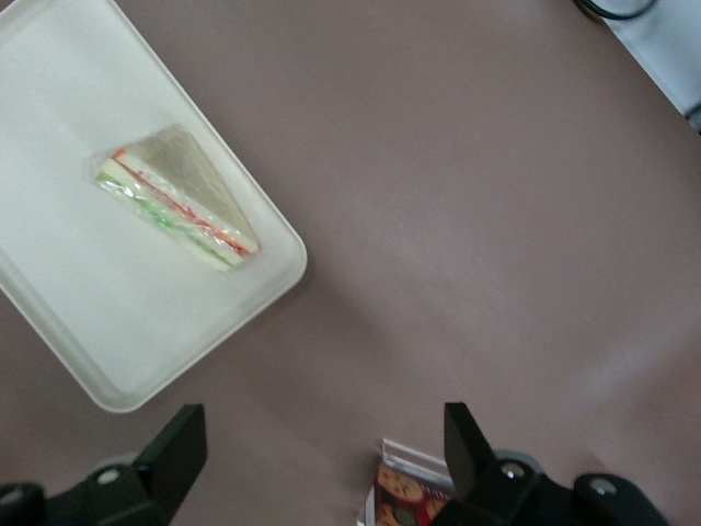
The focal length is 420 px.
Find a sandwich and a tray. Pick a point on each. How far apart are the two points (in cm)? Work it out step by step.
Sandwich: at (175, 197), depth ≈ 33.6 cm
Tray: at (66, 296), depth ≈ 42.7 cm
Difference in the image plane ≈ 17.4 cm
Depth difference = 42.7 - 33.6 = 9.1 cm
Straight-line distance = sqrt(difference in the image plane^2 + depth difference^2) = sqrt(17.4^2 + 9.1^2) = 19.6 cm
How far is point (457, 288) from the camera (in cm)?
42.6
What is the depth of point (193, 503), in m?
0.434
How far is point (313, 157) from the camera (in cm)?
42.3
